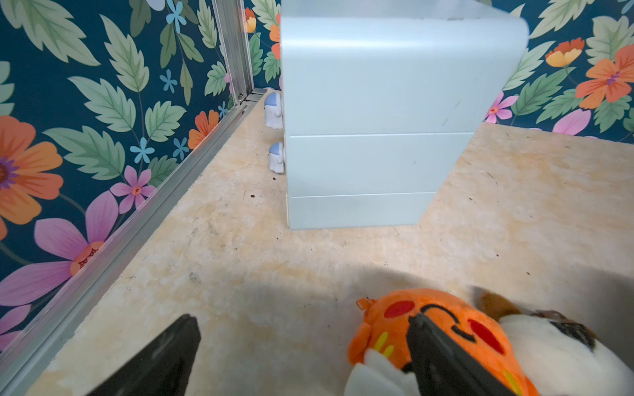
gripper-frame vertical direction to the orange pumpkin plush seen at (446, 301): down
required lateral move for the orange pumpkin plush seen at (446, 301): right
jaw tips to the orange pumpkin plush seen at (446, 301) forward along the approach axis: 36 mm
